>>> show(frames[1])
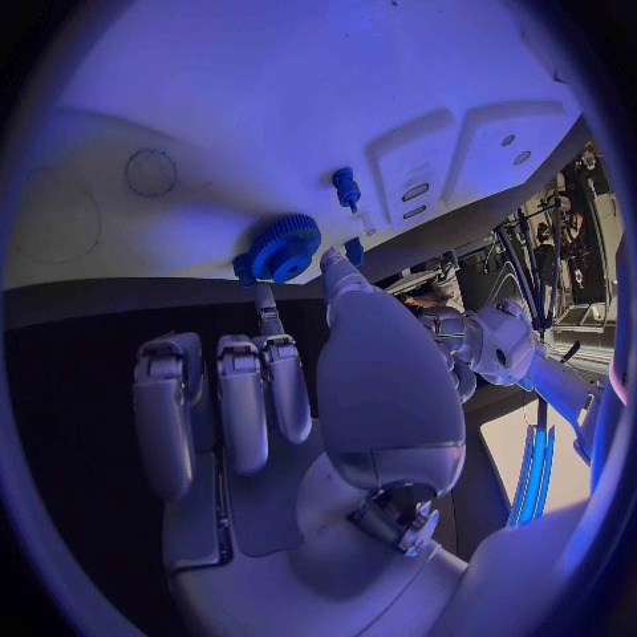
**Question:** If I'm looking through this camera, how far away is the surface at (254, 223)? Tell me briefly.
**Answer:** The surface at (254, 223) is at a depth of 4.4 in.

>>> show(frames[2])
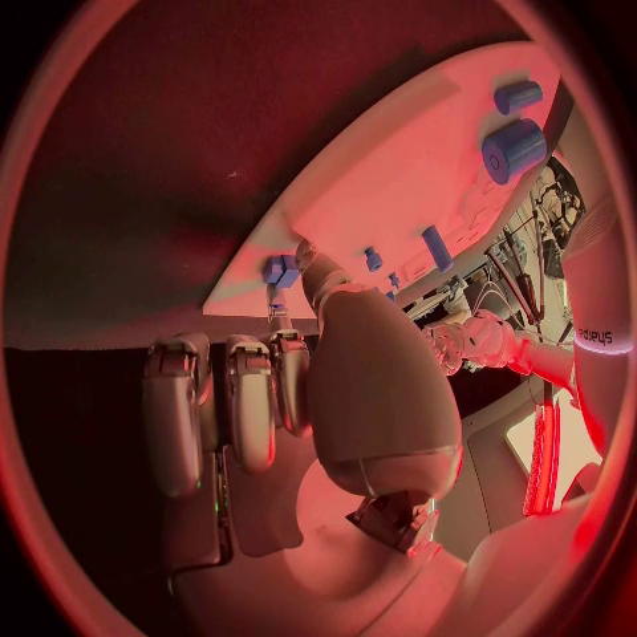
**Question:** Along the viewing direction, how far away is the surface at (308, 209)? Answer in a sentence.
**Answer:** Relative to the camera, the surface at (308, 209) sits at a depth of 3.4 in.

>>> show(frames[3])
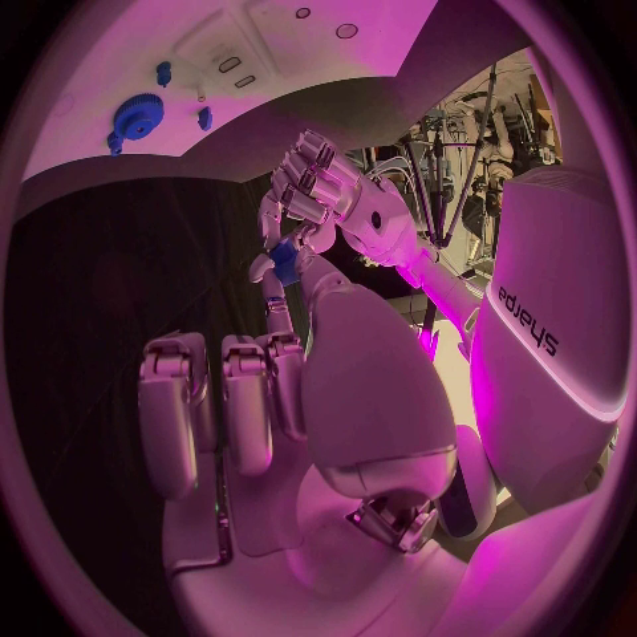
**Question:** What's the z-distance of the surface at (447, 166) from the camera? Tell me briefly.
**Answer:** The depth of the surface at (447, 166) is 37.8 in.

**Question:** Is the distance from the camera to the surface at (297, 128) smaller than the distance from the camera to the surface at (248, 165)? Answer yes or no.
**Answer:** yes

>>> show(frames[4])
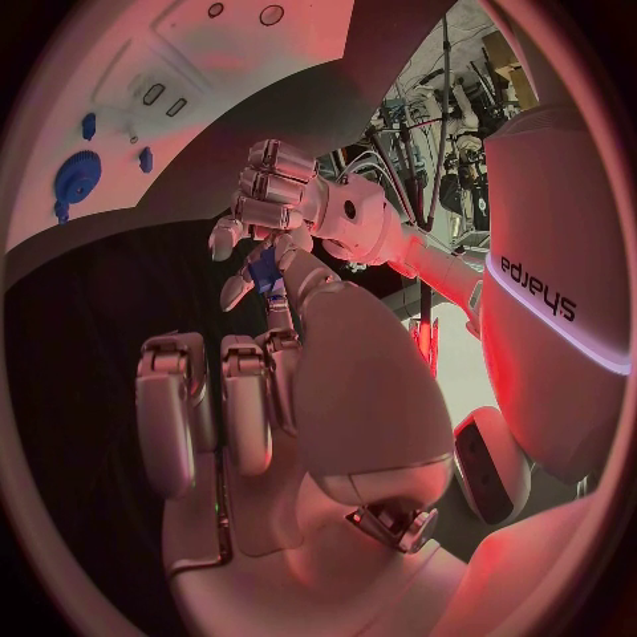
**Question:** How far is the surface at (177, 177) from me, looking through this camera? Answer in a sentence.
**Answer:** The surface at (177, 177) lies at roughly 9.2 in from the camera.

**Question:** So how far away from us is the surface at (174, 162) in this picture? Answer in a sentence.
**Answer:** The distance from the camera to the surface at (174, 162) is 7.6 in.

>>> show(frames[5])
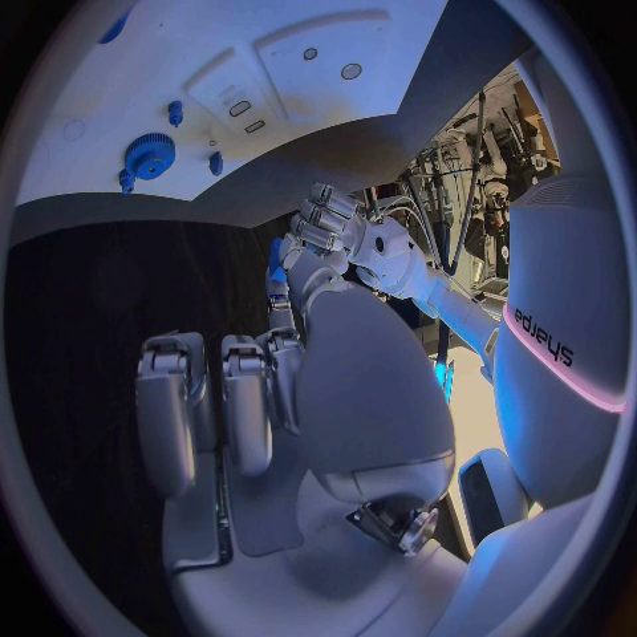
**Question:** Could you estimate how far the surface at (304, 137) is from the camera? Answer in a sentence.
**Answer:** The surface at (304, 137) has a depth from the camera of 9.1 in.

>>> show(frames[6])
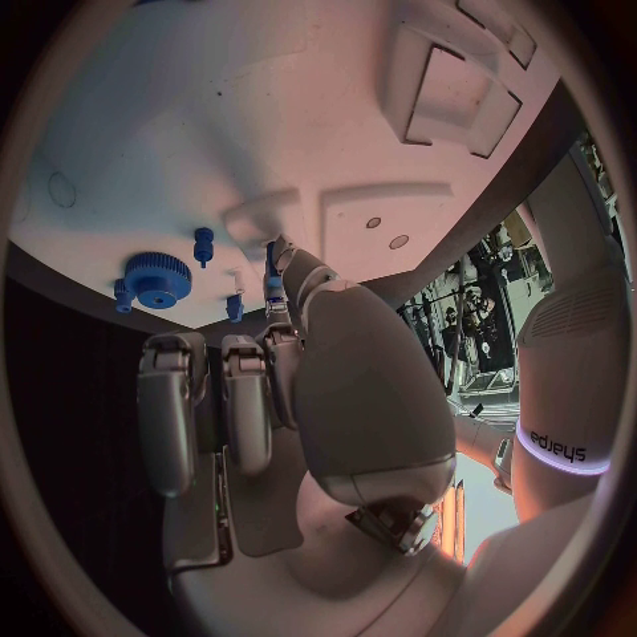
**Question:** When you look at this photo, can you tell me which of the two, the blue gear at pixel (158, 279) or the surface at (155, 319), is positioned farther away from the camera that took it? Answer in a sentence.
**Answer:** Of the blue gear at pixel (158, 279) and the surface at (155, 319), the one with the larger depth is the surface at (155, 319).

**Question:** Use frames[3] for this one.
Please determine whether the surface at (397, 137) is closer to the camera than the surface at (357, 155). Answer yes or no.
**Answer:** yes

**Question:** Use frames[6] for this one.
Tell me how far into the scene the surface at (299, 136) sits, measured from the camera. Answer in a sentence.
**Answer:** The distance from the camera to the surface at (299, 136) is 2.7 in.

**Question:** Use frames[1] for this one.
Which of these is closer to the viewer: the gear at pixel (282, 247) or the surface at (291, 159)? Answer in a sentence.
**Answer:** Between the surface at (291, 159) and the gear at pixel (282, 247), the nearer to the camera turns out to be the surface at (291, 159).

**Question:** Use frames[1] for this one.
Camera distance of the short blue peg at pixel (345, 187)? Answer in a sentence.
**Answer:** From the lens, the short blue peg at pixel (345, 187) is about 3.6 in away.

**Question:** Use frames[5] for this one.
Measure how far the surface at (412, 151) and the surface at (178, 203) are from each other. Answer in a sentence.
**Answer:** The direct distance between the surface at (412, 151) and the surface at (178, 203) works out to 21.0 in.

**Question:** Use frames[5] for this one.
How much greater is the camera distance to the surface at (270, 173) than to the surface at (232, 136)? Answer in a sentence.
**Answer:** The surface at (270, 173) is more remote from the camera than the surface at (232, 136) by 5.8 in.

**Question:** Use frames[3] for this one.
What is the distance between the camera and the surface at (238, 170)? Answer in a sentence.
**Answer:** The range from the camera to the surface at (238, 170) is 18.9 in.

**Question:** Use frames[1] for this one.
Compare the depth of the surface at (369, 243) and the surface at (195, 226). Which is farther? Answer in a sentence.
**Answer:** Ranking the surface at (369, 243) and the surface at (195, 226) by depth, the farther comes out as the surface at (369, 243).

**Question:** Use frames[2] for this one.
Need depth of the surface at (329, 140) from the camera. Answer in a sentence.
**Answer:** By my estimate, the surface at (329, 140) is 3.0 in from the camera.

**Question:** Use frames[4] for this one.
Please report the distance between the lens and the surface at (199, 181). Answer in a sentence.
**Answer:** Seen from the camera, the surface at (199, 181) lies at a depth of 12.0 in.

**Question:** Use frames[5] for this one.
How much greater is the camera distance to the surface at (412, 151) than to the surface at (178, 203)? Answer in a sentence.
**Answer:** The depth of the surface at (412, 151) exceeds that of the surface at (178, 203) by 2.6 in.

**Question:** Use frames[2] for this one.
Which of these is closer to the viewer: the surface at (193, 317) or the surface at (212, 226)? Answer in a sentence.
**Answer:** Depth-wise, of the surface at (193, 317) and the surface at (212, 226), the nearer is the surface at (212, 226).

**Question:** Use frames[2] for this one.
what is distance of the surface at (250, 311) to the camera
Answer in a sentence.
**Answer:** The camera sees the surface at (250, 311) at a depth of 7.5 in.

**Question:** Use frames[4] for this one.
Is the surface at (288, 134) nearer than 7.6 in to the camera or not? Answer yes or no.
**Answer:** no

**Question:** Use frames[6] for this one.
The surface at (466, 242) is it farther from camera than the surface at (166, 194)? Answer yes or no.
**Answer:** yes

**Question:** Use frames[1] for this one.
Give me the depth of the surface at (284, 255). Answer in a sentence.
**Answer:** Looking through the camera, the surface at (284, 255) is about 4.8 in away.

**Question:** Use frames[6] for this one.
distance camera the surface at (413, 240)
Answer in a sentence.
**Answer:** Seen from the camera, the surface at (413, 240) lies at a depth of 6.8 in.

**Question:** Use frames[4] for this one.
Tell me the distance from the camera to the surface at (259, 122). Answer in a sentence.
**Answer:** From the lens, the surface at (259, 122) is about 9.1 in away.

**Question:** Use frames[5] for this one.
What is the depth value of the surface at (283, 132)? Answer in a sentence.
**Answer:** The camera is separated from the surface at (283, 132) by 7.8 in.

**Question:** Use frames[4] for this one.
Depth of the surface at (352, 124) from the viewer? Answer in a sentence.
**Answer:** From the lens, the surface at (352, 124) is about 14.2 in away.

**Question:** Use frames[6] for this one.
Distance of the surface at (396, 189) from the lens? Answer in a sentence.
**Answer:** From where the picture was taken, the surface at (396, 189) is about 4.2 in away.

